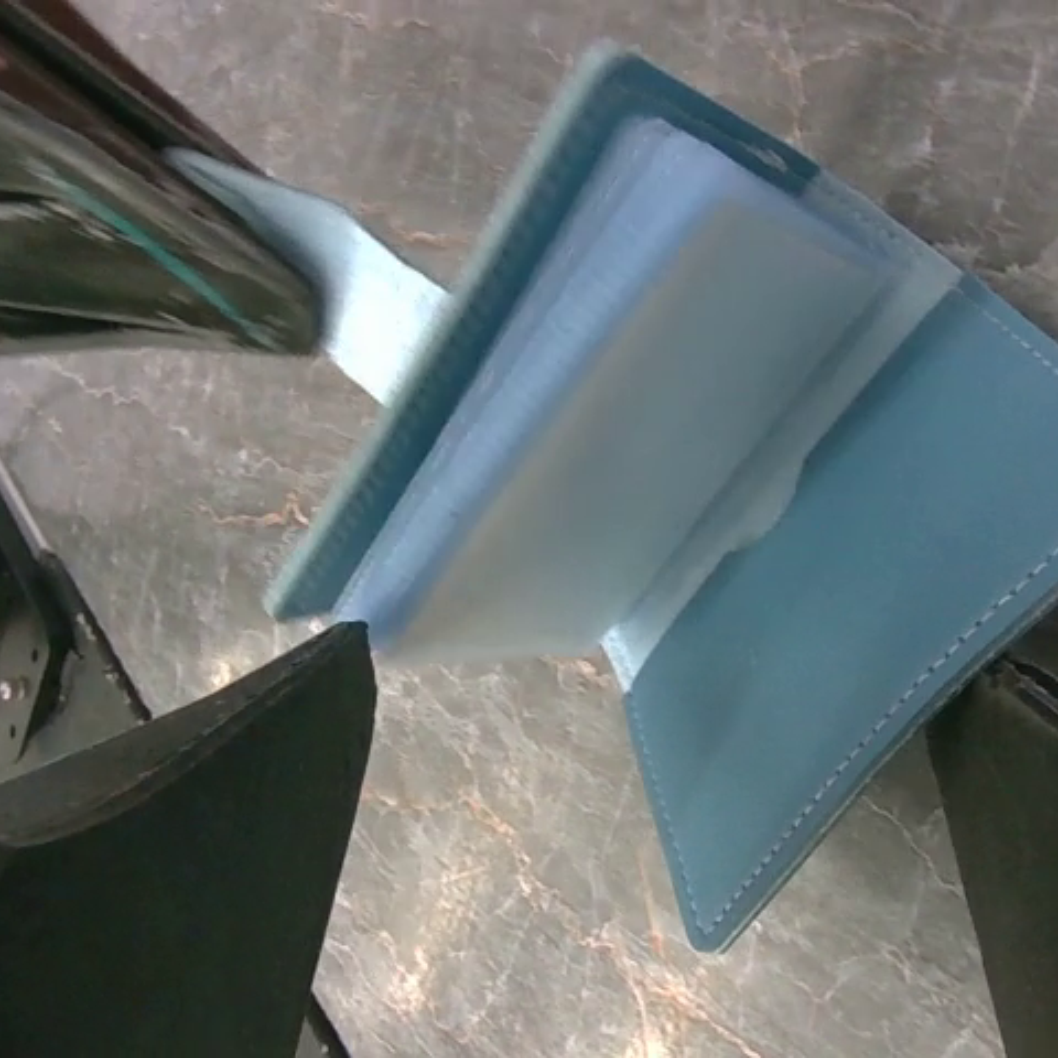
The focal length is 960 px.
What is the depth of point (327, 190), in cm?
28.4
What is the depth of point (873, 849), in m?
0.168
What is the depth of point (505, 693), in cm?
22.7
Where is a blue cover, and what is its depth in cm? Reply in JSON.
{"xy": [988, 468], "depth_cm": 12.5}
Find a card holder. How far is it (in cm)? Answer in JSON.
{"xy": [741, 457], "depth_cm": 15.3}
